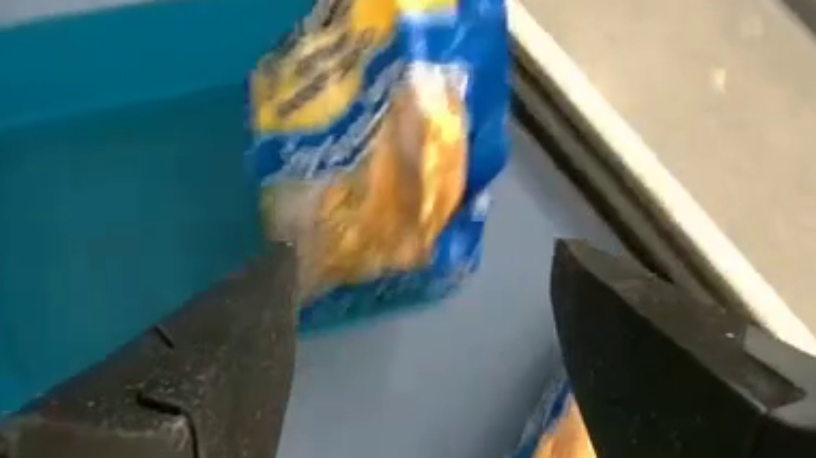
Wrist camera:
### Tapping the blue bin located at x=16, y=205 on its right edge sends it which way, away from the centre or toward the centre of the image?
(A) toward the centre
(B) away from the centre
B

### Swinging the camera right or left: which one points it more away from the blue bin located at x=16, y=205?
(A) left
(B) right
B

